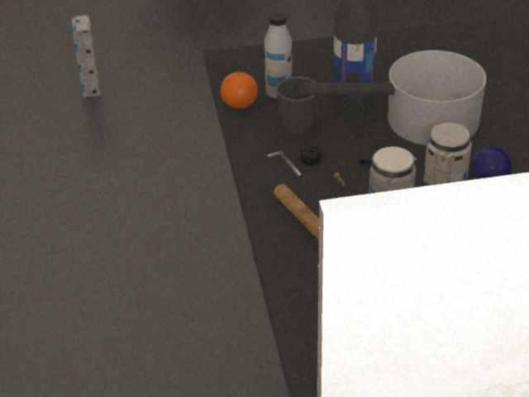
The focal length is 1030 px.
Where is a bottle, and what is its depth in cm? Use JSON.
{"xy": [277, 53], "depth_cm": 189.5}
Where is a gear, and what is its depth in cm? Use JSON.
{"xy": [311, 155], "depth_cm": 178.4}
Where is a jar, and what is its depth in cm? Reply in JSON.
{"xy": [447, 155], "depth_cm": 166.8}
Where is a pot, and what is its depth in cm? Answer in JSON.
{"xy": [422, 83], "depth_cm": 193.4}
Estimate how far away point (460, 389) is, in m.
1.10
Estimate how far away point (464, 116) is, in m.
1.80
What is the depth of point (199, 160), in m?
2.88
